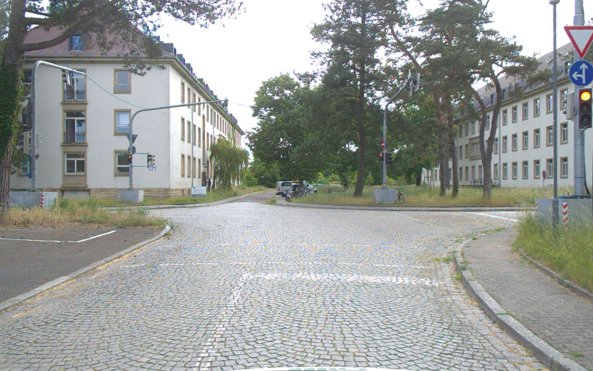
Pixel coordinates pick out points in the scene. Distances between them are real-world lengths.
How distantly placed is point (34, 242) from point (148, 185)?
107 ft

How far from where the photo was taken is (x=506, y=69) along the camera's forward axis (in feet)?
100

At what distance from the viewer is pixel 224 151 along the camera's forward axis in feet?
208

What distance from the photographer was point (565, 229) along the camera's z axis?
32.9 feet

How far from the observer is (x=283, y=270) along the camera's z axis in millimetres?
8672

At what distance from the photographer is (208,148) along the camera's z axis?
6498cm

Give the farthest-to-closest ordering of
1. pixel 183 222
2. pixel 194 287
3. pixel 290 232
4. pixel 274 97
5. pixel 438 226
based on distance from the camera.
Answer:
pixel 274 97, pixel 183 222, pixel 438 226, pixel 290 232, pixel 194 287

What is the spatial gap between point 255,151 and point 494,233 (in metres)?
38.6

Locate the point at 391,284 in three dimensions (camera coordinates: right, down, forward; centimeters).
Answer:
(140, 151, 774)

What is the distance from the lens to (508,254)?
1051 centimetres

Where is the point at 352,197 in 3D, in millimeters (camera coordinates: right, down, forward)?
(3986, 1100, 39172)

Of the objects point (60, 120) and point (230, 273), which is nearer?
point (230, 273)

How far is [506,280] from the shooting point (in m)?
7.67

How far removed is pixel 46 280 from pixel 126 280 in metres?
1.33

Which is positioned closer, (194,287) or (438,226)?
(194,287)

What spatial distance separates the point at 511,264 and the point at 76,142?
42670 mm

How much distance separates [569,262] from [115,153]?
42.1 meters

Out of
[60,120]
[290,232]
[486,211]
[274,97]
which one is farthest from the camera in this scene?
[274,97]

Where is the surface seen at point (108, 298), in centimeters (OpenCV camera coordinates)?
(-262, 150, 680)

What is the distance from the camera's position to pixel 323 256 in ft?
34.0

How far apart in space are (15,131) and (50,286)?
12405 mm

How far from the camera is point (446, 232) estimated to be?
16.1m

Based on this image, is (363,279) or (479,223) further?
(479,223)
